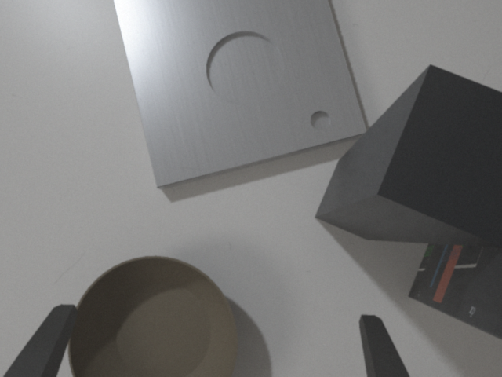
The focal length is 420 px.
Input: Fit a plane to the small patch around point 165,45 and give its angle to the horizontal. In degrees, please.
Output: 0°
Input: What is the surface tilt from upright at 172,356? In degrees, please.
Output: 90°
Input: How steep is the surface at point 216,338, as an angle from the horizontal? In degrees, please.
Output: 41°
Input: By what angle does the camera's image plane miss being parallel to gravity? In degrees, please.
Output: 83°
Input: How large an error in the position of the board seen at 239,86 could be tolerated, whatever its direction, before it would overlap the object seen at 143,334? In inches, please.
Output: 1.8 in
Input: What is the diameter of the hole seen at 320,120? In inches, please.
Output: 0.5 in
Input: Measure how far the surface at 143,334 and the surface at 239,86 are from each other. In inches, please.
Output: 6.8 in
